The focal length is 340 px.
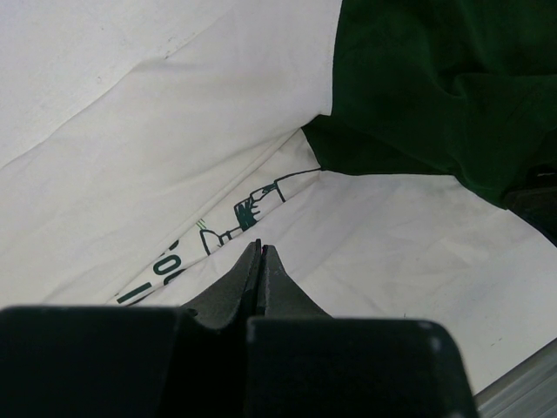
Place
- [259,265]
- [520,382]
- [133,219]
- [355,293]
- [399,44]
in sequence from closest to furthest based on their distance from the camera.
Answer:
[259,265], [399,44], [133,219], [355,293], [520,382]

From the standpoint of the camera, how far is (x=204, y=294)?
0.293 ft

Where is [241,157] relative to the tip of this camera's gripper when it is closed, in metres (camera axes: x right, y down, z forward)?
(-0.019, -0.055, 0.089)

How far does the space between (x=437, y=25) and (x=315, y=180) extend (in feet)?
0.437

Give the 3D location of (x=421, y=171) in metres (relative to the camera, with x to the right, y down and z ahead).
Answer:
(0.107, -0.030, 0.250)

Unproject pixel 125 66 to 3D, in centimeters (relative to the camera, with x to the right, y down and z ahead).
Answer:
(-10.4, -10.0, 23.3)

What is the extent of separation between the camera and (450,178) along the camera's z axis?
0.259 m

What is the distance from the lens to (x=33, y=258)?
253mm

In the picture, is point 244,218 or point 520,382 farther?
point 520,382

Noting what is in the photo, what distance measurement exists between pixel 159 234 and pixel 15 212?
106 millimetres

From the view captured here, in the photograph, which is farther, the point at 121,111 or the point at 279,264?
the point at 121,111

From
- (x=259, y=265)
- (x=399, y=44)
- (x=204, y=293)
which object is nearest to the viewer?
(x=204, y=293)

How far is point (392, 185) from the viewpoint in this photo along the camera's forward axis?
0.255 m

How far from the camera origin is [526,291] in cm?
29.0

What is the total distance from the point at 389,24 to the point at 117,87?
0.614ft

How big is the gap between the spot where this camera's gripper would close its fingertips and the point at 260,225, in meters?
0.106

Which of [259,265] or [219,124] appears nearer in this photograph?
[259,265]

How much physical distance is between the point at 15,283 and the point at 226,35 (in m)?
0.241

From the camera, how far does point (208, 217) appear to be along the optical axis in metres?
0.256

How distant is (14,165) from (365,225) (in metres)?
0.260

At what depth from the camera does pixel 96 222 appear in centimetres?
25.0

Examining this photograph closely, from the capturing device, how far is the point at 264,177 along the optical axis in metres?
0.253

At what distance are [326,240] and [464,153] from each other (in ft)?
0.366

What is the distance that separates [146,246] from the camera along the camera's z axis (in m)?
0.254

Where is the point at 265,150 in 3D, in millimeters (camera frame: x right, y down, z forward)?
(-9, -43, 239)

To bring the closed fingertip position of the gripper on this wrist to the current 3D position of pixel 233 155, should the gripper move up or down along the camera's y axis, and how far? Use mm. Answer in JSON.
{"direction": "up", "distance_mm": 56}

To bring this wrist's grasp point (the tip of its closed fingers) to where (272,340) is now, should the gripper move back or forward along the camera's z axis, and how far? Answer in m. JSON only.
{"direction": "back", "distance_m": 0.117}
